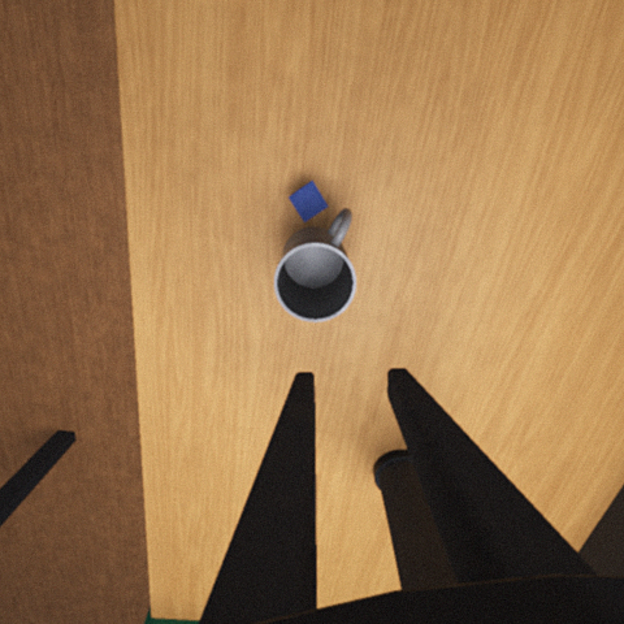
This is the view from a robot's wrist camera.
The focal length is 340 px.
- Gripper pointing at the cube with under 30 mm of offset from its axis?
(A) No
(B) Yes
- A
- Which direction and how far sideways to align the fingertips with pixel x=299, y=30?
(A) 27 mm to the right
(B) 27 mm to the left
- B
- Robot self-check: advance 200 mm in gripper direction; still short of the mug?
(A) Yes
(B) No
- A
- does the gripper need to shift right to line up with pixel x=282, y=92
(A) No
(B) Yes
- A
- what's the side-to-side gap from the fingers to pixel x=381, y=338
(A) 84 mm to the left
(B) 84 mm to the right
- B
